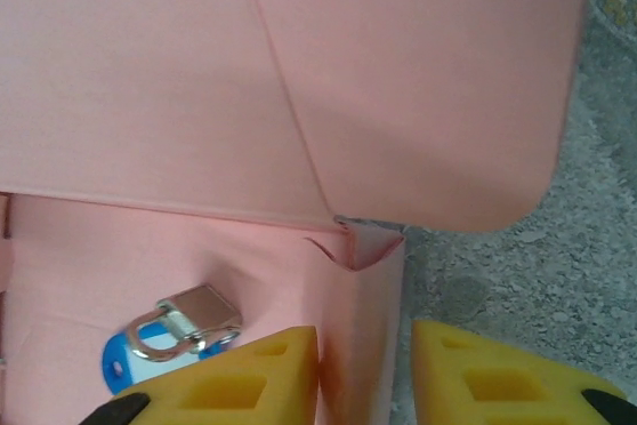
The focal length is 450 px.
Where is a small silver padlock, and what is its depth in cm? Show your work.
Location: (194, 315)
Endpoints: (129, 345), (232, 306)
Size in the image = sqrt((232 - 129)^2 + (345 - 306)^2) = 110 px
Real size: about 3.2 cm
Distance = focal length * real size / size in the image = 450 * 3.2 / 110 = 13.1 cm
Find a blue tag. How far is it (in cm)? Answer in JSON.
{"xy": [123, 369], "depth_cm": 14.3}
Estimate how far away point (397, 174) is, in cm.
7.2
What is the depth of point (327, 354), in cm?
9.1
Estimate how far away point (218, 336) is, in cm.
12.4
